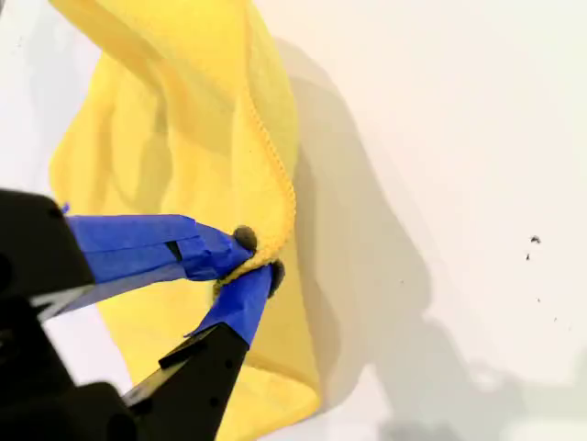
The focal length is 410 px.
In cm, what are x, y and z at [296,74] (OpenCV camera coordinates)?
(0.0, -8.4, 24.0)

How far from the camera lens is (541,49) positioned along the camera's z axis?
18.7 centimetres

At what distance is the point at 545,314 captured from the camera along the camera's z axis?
0.610 ft

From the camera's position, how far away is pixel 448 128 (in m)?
0.205

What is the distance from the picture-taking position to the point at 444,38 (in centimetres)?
20.6

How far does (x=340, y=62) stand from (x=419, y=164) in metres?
0.073

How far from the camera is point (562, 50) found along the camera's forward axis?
0.602 feet

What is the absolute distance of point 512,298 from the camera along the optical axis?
192 millimetres

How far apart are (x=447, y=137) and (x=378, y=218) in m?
0.052

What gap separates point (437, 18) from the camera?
0.683ft

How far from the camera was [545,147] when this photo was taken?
187mm

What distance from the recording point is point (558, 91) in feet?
0.605

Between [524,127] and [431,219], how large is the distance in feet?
0.191

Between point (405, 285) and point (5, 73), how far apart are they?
41.5 cm

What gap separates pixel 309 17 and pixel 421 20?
63 mm

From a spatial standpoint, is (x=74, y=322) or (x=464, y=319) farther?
(x=74, y=322)

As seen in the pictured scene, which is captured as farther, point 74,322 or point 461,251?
point 74,322

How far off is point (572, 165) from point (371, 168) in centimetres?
9.0

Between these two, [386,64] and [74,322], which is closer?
[386,64]

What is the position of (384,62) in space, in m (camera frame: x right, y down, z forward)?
(0.046, -0.083, 0.219)

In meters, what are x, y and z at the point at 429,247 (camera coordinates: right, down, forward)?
(0.066, 0.014, 0.208)
